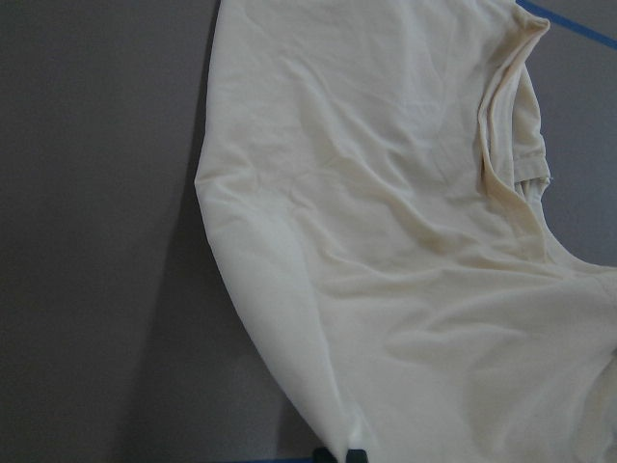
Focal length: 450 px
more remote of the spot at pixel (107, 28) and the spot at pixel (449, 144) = the spot at pixel (449, 144)
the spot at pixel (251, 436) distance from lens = 0.29 meters
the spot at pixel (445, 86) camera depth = 0.37 meters
